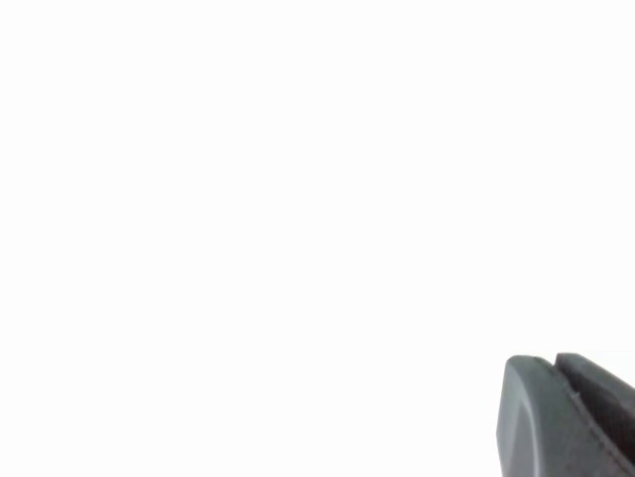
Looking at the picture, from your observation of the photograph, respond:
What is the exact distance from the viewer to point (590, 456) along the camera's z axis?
7.8cm

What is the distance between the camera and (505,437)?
0.111m

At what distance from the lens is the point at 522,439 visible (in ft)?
0.327

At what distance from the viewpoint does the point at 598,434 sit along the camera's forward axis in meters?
0.083

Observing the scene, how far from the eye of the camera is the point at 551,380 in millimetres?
97

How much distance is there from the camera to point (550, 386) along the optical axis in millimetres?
96

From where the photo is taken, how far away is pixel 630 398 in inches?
3.61

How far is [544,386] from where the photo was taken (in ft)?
0.315

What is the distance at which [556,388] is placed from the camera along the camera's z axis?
9.5 cm
